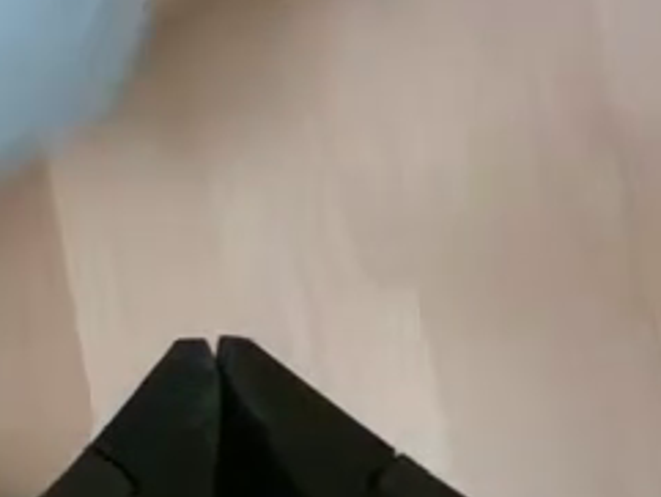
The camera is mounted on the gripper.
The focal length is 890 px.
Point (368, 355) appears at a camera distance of 22.9 centimetres.
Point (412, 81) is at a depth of 22.1 centimetres.
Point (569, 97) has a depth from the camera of 21.5 centimetres.
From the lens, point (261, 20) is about 22.6 centimetres away.
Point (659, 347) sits 21.6 centimetres from the camera.
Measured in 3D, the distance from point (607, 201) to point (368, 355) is 6.4 centimetres.
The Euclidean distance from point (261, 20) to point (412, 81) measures 4.1 centimetres.
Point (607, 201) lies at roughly 21.5 centimetres from the camera.
